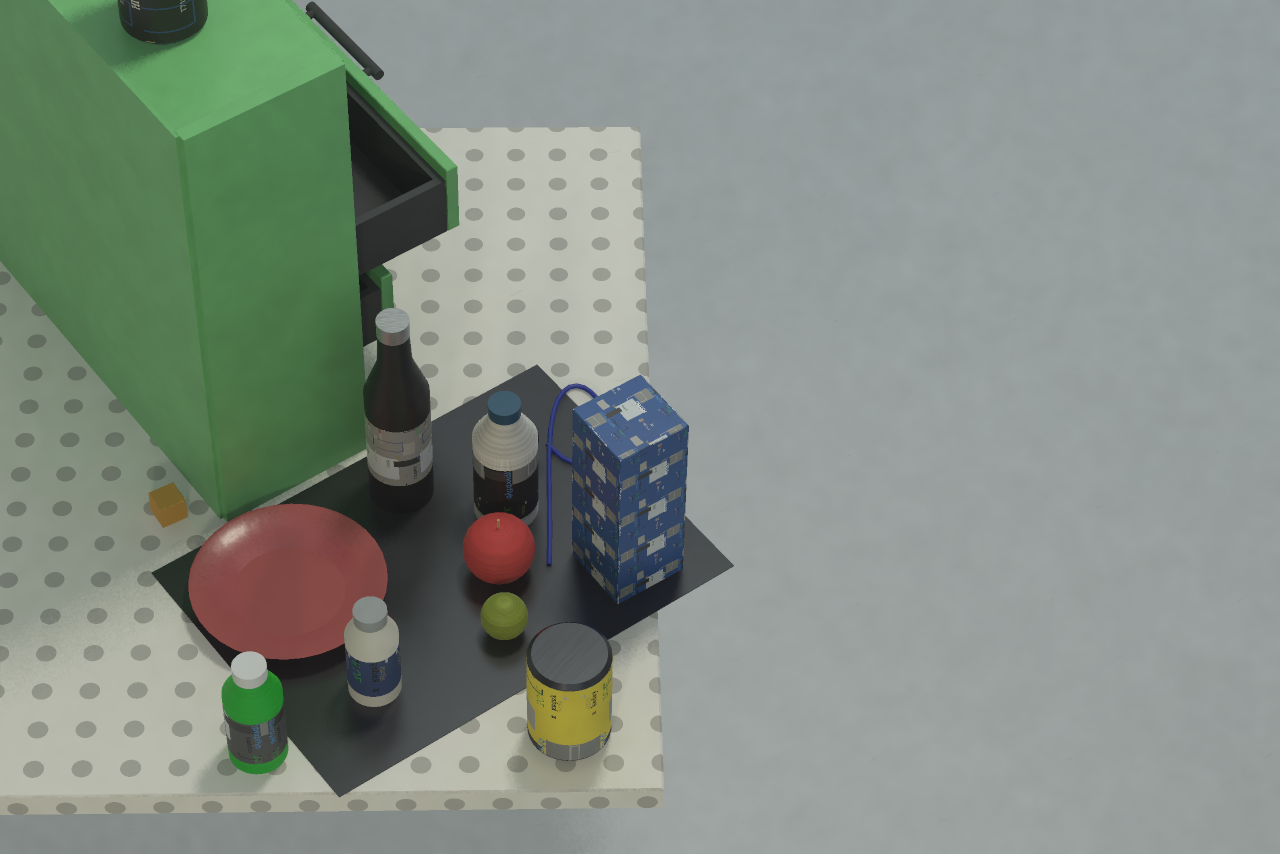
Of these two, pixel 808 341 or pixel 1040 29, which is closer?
pixel 808 341

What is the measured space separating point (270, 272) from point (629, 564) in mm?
416

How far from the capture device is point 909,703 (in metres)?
4.065

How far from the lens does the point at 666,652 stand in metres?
4.109

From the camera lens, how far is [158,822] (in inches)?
154.97

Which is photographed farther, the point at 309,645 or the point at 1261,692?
the point at 1261,692

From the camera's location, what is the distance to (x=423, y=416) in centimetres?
309.8

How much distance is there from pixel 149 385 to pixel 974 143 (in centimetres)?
180.5

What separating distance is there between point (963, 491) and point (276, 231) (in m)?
1.531

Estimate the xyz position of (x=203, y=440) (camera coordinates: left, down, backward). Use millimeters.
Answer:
(394, 12, -3109)

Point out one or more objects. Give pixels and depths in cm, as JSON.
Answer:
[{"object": "bottle", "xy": [398, 421], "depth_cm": 308.4}]

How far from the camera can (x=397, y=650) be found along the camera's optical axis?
3001 mm

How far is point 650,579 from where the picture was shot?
312.1 cm

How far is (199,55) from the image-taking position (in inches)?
113.04

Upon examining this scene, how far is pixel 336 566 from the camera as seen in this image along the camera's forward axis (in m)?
3.134

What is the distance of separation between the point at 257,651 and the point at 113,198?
419mm

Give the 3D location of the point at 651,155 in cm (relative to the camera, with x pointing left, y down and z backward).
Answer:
(-1.6, -36.8, -466.3)

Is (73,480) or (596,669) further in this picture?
(73,480)
